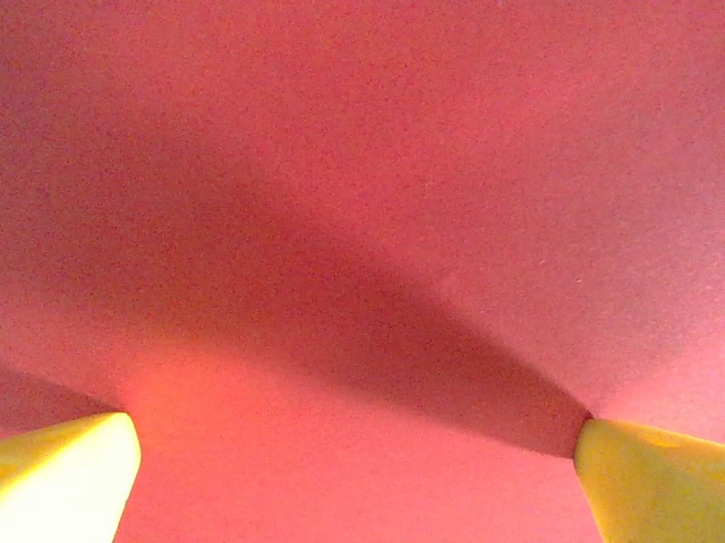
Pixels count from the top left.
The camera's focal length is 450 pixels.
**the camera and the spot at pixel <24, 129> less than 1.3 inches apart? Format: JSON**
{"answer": false}

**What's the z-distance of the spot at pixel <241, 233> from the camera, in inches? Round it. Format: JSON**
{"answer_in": 3}

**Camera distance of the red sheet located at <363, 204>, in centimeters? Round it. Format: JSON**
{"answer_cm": 7}

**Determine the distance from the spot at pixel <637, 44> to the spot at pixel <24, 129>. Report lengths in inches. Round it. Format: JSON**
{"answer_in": 4}

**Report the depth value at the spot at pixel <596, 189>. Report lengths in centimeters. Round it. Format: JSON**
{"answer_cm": 7}

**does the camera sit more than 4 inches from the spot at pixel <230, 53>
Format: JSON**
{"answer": false}

